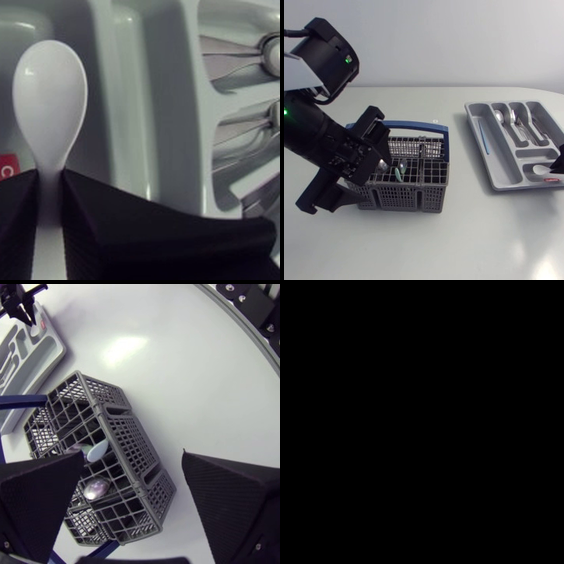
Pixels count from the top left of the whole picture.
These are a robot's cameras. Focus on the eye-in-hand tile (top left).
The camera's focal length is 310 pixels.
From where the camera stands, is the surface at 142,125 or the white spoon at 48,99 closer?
the white spoon at 48,99

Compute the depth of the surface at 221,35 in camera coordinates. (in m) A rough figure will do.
approx. 0.23 m

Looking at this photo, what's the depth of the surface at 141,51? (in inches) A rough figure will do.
approx. 6 in

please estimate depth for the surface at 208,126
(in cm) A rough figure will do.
approx. 15 cm

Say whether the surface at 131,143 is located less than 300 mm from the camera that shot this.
yes

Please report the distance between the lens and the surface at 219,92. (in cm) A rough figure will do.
approx. 16 cm

